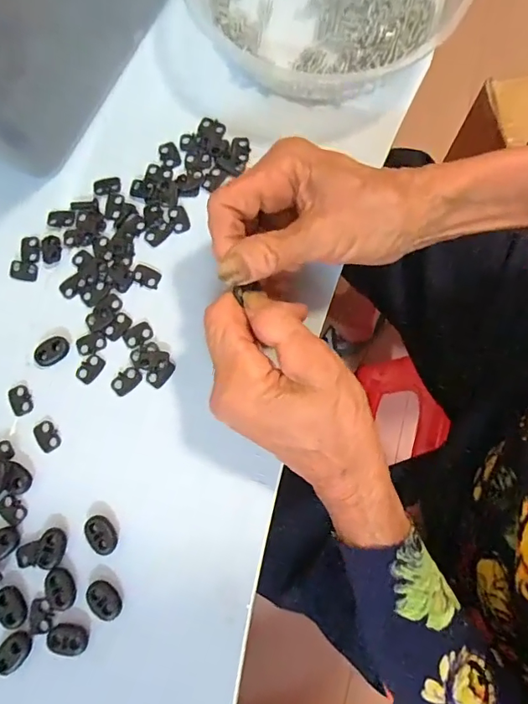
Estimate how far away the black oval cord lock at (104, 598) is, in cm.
26.1
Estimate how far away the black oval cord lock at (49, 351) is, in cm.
29.5
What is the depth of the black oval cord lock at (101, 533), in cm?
26.9
